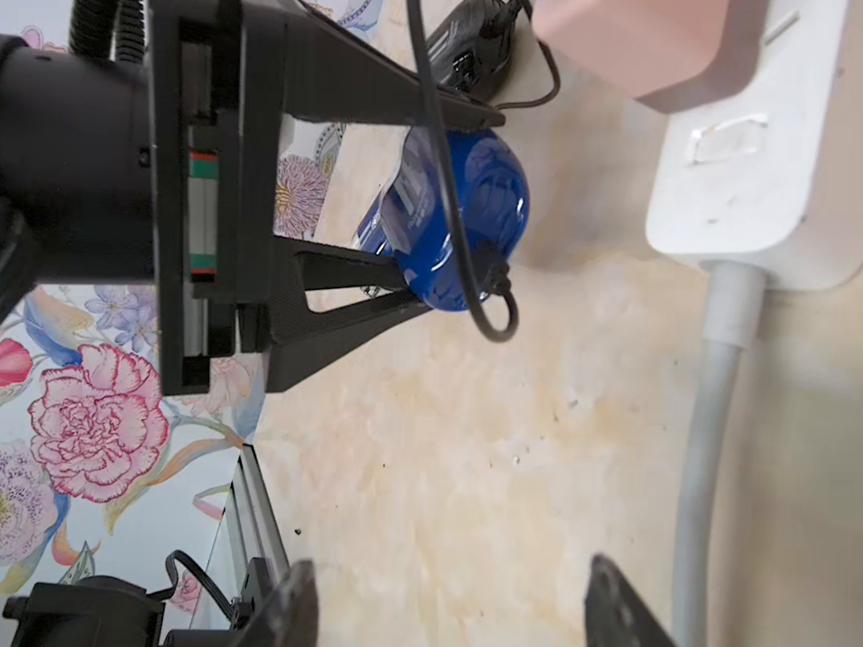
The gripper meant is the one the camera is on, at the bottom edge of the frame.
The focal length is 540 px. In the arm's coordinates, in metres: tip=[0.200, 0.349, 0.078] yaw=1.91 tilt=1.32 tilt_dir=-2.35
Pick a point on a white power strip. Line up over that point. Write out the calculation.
White power strip: at (771, 174)
Going straight down, the gripper lands at: (690, 619)
Offset right in the image ≈ 0.057 m
Offset up in the image ≈ 0.071 m
Image right, in the arm's axes = (cos(yaw), sin(yaw)) = (cos(1.91), sin(1.91)) = (-0.333, 0.943)
Image up, in the arm's axes = (-sin(yaw), cos(yaw)) = (-0.943, -0.333)
Move = offset right × image right + offset up × image up = 0.057 × (-0.333, 0.943) + 0.071 × (-0.943, -0.333) = (-0.086, 0.030) m
Target = tip + move = (0.200, 0.349) + (-0.086, 0.030) = (0.114, 0.379) m
Length of the move = √((-0.086)² + 0.030²) = 0.091 m
Lined up already (within 0.02 m)? 0.091 ≥ 0.02, so no
